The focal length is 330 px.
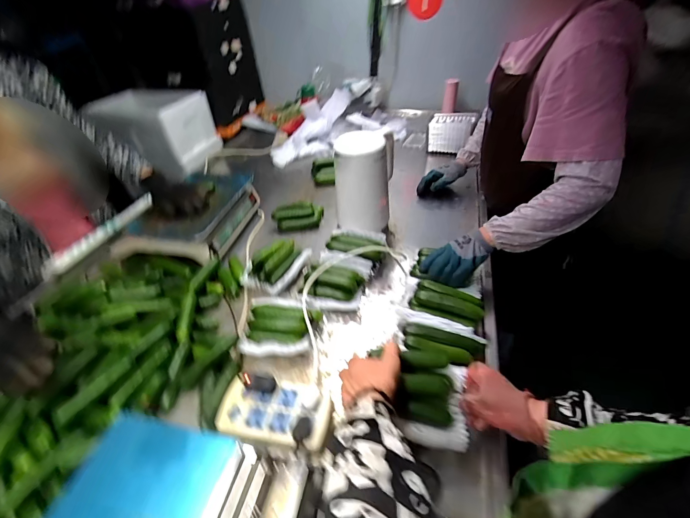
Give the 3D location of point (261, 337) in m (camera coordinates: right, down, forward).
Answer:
(-0.166, 0.157, 0.658)

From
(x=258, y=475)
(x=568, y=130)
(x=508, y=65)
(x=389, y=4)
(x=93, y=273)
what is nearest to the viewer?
(x=258, y=475)

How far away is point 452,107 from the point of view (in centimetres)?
145.4

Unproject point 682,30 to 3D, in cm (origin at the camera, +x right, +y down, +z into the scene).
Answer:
(80.3, -54.3, 78.5)

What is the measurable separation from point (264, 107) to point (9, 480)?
157.2 centimetres

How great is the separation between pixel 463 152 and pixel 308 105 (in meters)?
0.69

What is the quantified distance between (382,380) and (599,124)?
577mm

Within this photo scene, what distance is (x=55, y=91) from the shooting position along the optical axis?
76.9cm

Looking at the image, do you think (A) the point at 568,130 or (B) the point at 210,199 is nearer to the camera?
(A) the point at 568,130

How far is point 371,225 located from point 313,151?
1.991 feet

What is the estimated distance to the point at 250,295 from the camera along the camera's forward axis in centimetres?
78.6

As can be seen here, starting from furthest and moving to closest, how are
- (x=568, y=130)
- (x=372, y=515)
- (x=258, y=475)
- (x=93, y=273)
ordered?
(x=93, y=273), (x=568, y=130), (x=258, y=475), (x=372, y=515)

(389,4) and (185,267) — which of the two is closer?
(185,267)

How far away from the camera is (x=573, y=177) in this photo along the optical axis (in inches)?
24.09

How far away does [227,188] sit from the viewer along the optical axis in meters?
0.97

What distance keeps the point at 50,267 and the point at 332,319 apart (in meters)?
0.72

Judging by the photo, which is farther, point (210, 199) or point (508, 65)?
point (210, 199)

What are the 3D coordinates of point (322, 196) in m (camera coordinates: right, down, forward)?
(-0.077, -0.216, 1.143)

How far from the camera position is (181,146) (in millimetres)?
1343

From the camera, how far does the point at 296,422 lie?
0.53 m

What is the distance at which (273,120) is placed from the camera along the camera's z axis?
1616 millimetres

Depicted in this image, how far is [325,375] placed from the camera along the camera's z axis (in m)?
0.63

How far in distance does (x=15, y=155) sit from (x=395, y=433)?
0.93 meters
